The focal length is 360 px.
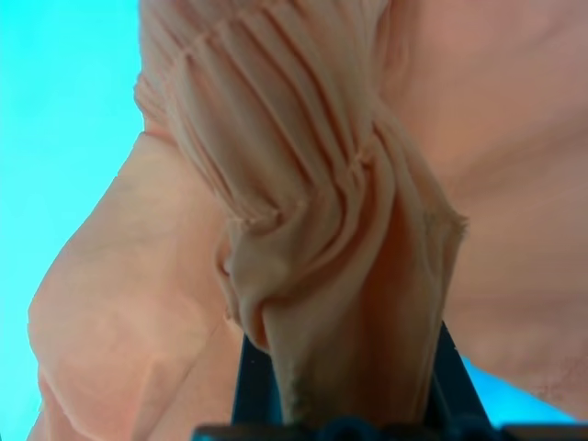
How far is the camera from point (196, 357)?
130 millimetres

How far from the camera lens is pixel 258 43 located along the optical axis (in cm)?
6.9

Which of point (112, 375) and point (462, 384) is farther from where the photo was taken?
point (112, 375)

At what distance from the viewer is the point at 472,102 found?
0.123 meters

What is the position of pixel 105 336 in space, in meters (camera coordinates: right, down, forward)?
(-0.069, 0.043, 0.135)

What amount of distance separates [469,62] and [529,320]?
92 mm

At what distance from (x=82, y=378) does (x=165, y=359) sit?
3.3cm

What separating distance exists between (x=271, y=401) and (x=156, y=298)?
85 mm

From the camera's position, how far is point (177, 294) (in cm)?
13.4

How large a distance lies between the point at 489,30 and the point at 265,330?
0.122 metres

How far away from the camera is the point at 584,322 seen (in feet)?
0.404

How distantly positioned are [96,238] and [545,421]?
17.2 centimetres

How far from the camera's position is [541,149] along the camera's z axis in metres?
0.123

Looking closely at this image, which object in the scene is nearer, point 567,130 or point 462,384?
point 462,384

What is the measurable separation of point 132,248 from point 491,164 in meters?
0.132

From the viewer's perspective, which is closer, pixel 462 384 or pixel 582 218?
pixel 462 384

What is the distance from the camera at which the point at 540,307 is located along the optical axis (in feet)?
0.411

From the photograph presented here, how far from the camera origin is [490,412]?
0.131 meters

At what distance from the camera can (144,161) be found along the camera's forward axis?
137mm

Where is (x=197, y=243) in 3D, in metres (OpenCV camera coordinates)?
(-0.034, 0.008, 0.134)

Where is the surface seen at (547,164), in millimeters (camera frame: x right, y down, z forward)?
(89, -20, 124)
